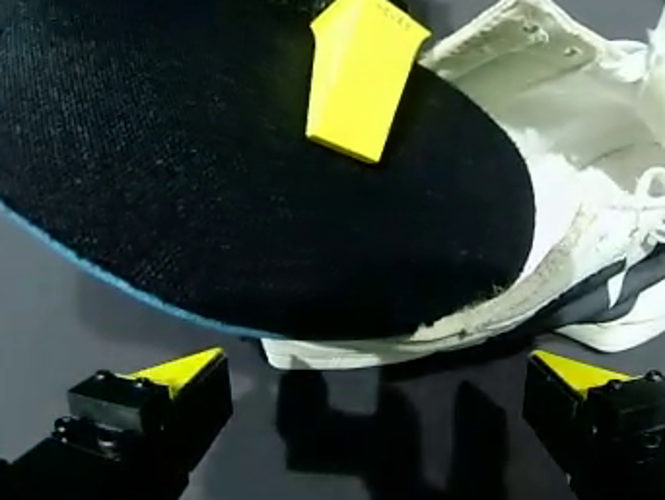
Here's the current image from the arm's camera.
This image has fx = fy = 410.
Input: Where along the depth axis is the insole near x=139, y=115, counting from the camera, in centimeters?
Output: That's 6.6 centimeters.
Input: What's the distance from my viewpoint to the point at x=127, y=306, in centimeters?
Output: It's about 21.1 centimeters away.
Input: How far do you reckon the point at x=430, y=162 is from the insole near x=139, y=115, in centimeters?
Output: Approximately 7.6 centimeters.
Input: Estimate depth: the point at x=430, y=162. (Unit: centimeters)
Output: About 11.0 centimeters from the camera.
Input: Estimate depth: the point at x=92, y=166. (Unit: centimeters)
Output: Somewhere near 6.1 centimeters.
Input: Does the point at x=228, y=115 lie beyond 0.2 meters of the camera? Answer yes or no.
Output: No
